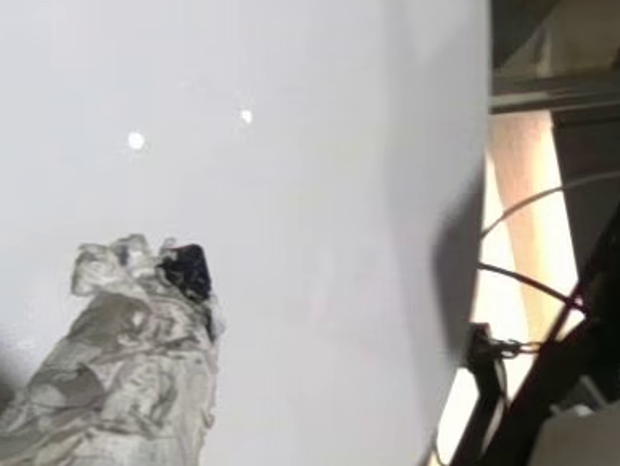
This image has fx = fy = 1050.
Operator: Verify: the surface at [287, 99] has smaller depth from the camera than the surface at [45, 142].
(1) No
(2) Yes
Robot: (1)
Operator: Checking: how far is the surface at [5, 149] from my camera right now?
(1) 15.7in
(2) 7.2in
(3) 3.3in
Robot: (2)
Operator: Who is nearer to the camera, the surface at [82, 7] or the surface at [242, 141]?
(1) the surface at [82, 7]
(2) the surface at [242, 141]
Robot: (1)
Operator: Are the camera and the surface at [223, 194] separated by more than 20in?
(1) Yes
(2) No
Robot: (2)
